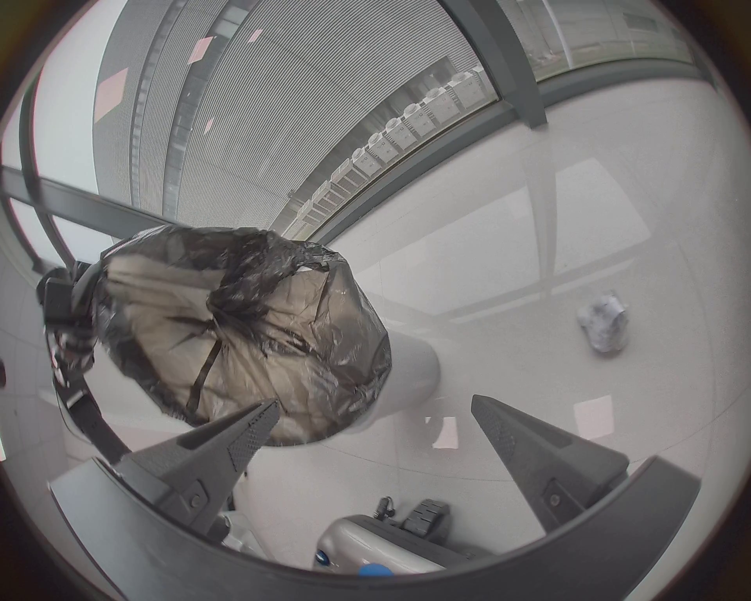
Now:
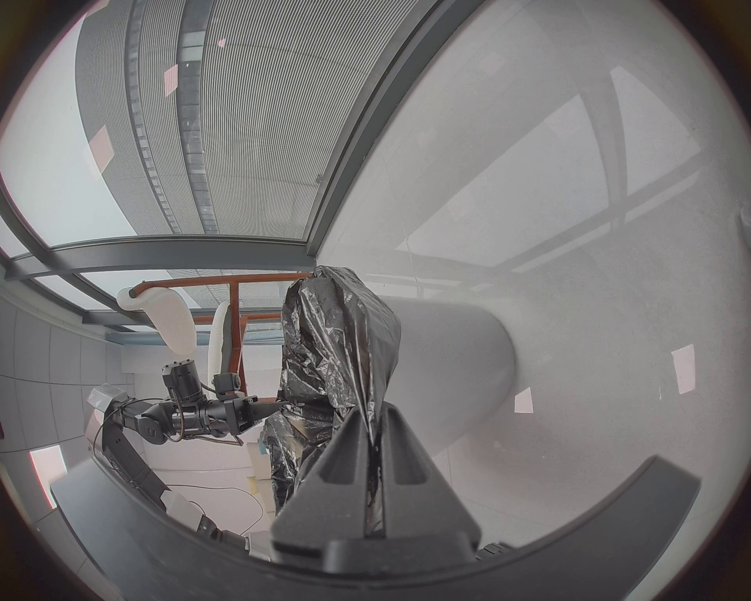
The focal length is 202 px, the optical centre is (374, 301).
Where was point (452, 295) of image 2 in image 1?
[407, 330]
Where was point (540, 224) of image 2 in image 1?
[459, 302]
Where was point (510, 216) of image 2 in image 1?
[446, 294]
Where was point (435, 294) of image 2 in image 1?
[396, 328]
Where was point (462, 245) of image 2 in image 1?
[417, 303]
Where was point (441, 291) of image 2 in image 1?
[400, 326]
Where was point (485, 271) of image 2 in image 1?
[427, 320]
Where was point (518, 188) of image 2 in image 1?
[453, 281]
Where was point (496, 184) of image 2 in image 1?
[443, 275]
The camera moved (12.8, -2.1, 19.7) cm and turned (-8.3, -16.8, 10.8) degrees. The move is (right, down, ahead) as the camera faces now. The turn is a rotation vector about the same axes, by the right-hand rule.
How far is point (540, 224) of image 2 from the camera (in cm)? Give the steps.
In image 1: (459, 302)
Lens distortion: too large to triangulate
Depth by eye ≈ 18.5 cm
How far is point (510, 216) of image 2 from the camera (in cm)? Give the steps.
In image 1: (446, 294)
Lens distortion: too large to triangulate
Depth by eye ≈ 21.9 cm
